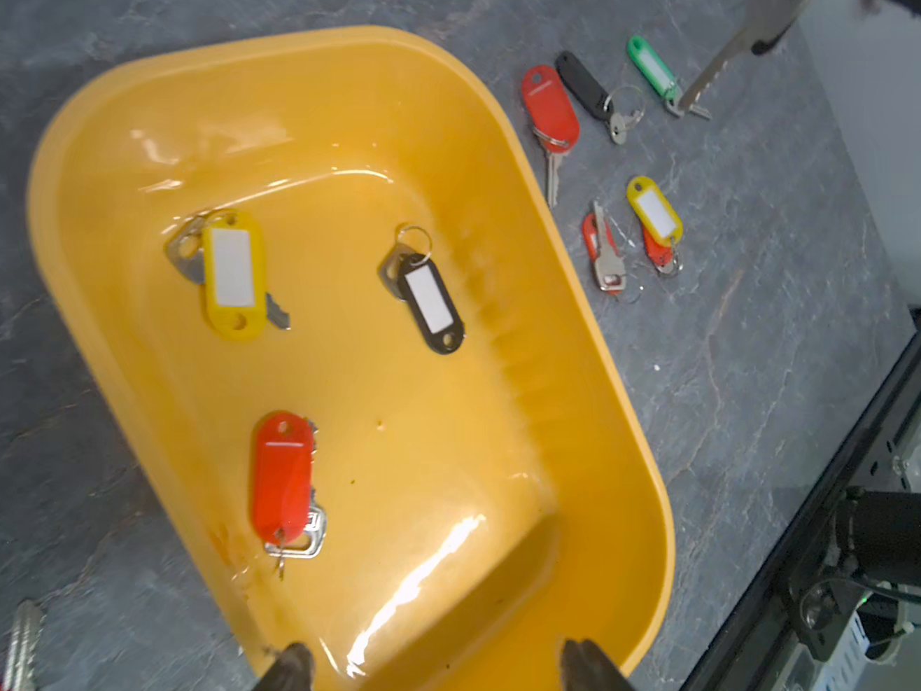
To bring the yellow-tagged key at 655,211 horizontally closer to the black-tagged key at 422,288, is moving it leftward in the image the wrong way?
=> no
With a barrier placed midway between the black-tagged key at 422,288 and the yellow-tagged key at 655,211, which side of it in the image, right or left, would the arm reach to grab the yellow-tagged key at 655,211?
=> right
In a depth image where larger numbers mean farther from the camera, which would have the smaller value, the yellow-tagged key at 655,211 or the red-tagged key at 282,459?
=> the red-tagged key
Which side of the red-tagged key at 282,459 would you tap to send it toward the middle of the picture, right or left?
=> left
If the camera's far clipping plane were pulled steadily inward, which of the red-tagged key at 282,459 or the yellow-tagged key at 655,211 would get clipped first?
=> the yellow-tagged key
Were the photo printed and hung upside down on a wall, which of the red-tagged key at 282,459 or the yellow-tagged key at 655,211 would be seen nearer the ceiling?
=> the red-tagged key
